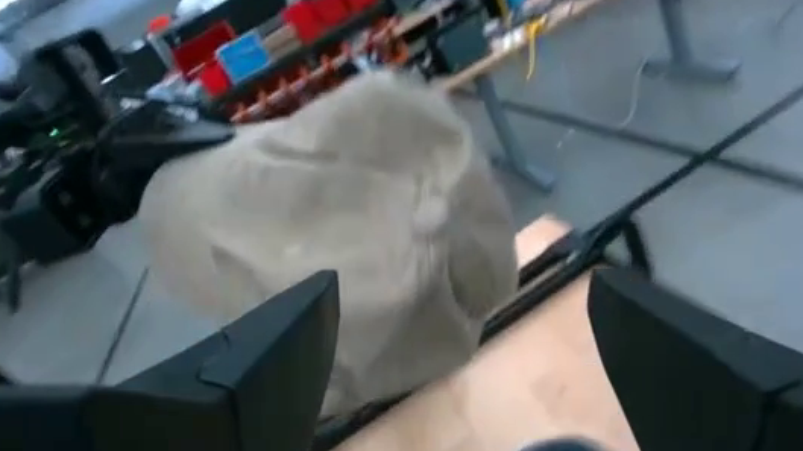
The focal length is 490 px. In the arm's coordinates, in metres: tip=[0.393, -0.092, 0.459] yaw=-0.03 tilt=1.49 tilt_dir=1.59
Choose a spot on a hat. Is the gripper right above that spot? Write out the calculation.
Hat: at (336, 233)
Going straight down, the gripper lands: below the image
Error right in the image ≈ -0.070 m
Error up in the image ≈ 0.122 m
Image right, in the arm's axes = (cos(yaw), sin(yaw)) = (cos(-0.03), sin(-0.03)) = (1.000, -0.030)
Image up, in the arm's axes = (-sin(yaw), cos(yaw)) = (0.030, 1.000)
Move = error right × image right + error up × image up = -0.070 × (1.000, -0.030) + 0.122 × (0.030, 1.000) = (-0.066, 0.124) m
Target = tip + move = (0.393, -0.092) + (-0.066, 0.124) = (0.327, 0.032) m
Length of the move = √((-0.066)² + 0.124²) = 0.140 m
Lined up (within 0.02 m)? 0.140 ≥ 0.02, so no
